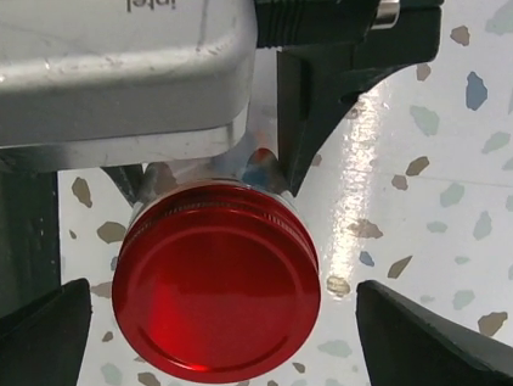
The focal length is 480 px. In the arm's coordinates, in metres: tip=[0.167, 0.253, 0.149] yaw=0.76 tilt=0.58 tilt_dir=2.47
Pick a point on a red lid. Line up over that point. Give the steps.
Red lid: at (214, 292)
Spot straight below the gripper: (221, 291)
Error right in the picture ≈ -0.001 m
Error up in the picture ≈ 0.004 m
Picture right, in the arm's axes = (cos(yaw), sin(yaw)) = (cos(0.76), sin(0.76)) = (0.725, 0.689)
Picture up, in the arm's axes = (-sin(yaw), cos(yaw)) = (-0.689, 0.725)
Move = error right × picture right + error up × picture up = -0.001 × (0.725, 0.689) + 0.004 × (-0.689, 0.725) = (-0.003, 0.002) m
Goal = tip + move = (0.167, 0.253) + (-0.003, 0.002) = (0.164, 0.255) m
Length of the move = √((-0.003)² + 0.002²) = 0.004 m
Lined up to begin with (within 0.02 m)? 0.004 < 0.02, so yes
